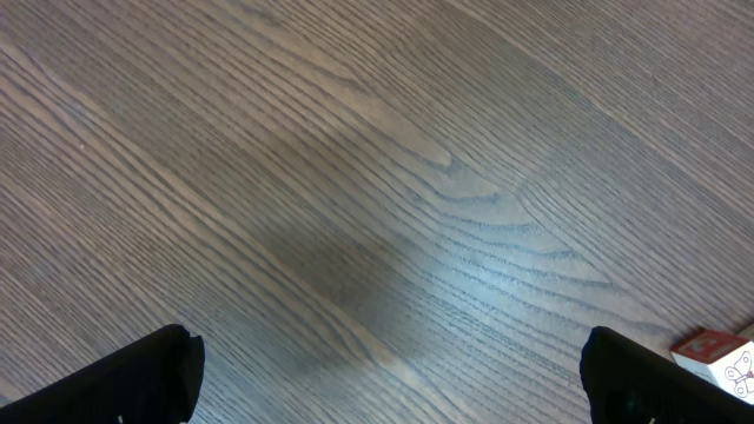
[request] Could you tell me the side and height adjustment to line the gripper up with the red-and-white cube at 715,352 (inches)? Round it.
[reply] right: 8 inches and down: 4 inches
[request] how far forward along the gripper's pointing direction is the red-and-white cube at 715,352 relative to the finger tips
Give it in inches. Round it.
[reply] 4 inches
